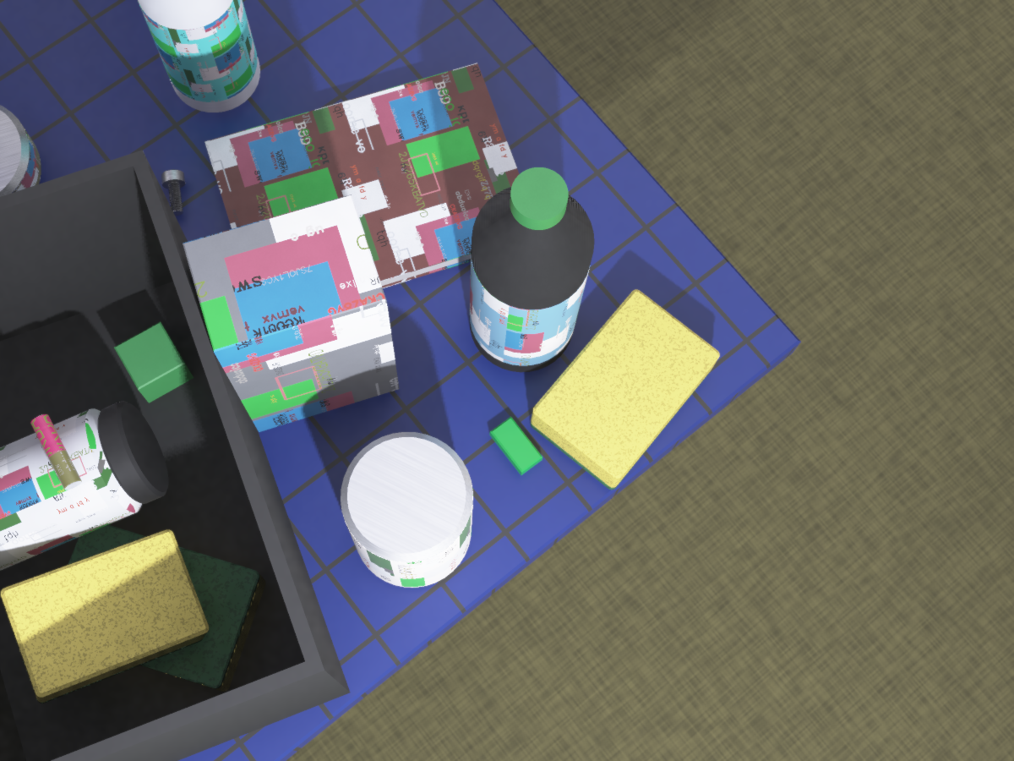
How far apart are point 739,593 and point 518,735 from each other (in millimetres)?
323

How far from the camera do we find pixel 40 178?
0.924 metres

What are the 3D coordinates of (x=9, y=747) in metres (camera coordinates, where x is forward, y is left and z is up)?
(0.793, 0.289, -0.213)

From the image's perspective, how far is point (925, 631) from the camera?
1684 mm

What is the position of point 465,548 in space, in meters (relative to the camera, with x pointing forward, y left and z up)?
(0.832, 0.025, -0.102)

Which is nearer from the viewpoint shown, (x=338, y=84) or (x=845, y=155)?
(x=338, y=84)

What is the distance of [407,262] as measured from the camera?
90.1 cm

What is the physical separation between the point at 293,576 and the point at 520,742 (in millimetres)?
994

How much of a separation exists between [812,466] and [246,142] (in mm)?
1029

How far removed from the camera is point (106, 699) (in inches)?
32.54

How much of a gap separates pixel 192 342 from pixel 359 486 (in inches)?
7.85

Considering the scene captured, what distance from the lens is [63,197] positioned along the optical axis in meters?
0.748

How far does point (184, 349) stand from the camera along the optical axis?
2.923ft

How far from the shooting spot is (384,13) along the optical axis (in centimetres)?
96.9

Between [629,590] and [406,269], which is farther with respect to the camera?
[629,590]

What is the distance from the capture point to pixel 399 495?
2.493 feet

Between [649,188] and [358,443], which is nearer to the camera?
[358,443]
